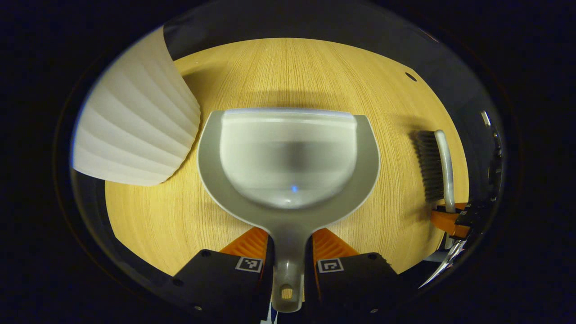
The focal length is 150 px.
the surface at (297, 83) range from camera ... 8.6 inches
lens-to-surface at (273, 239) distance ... 4.2 inches
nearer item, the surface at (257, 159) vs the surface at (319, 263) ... the surface at (319, 263)
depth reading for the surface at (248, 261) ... 2.6 inches
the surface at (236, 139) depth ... 6.7 inches
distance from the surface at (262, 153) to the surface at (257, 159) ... 0.4 inches
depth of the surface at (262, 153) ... 6.6 inches
